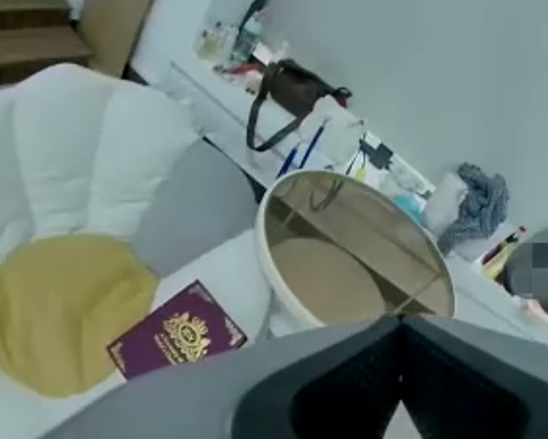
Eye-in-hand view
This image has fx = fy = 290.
lens-to-surface at 391,12 distance	91.7 cm
viewer distance to the surface at 306,63	123.2 cm
more distant: the surface at 224,80 or the surface at 197,175	the surface at 224,80
straight-line distance the surface at 212,113 to the surface at 391,12	84.5 cm
camera-to-surface at 407,127 distance	107.1 cm
the surface at 306,53 depth estimate	121.3 cm
